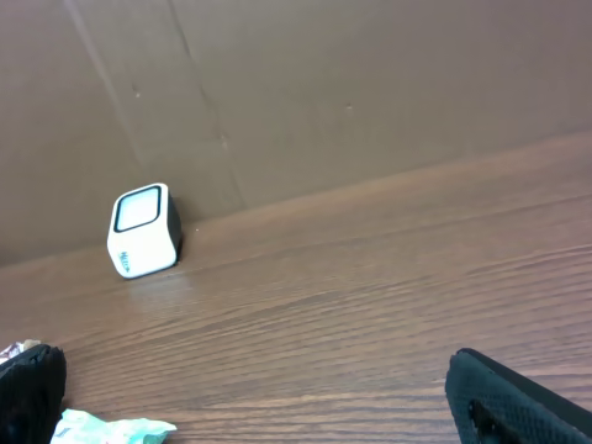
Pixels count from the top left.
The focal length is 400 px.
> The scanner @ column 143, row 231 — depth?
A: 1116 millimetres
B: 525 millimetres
B
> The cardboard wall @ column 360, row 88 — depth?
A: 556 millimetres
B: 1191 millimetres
A
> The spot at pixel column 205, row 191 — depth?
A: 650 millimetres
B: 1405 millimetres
A
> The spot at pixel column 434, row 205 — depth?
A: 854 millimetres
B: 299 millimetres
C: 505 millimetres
C
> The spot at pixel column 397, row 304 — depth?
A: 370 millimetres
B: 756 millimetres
A
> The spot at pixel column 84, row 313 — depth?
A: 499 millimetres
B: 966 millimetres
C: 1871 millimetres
A
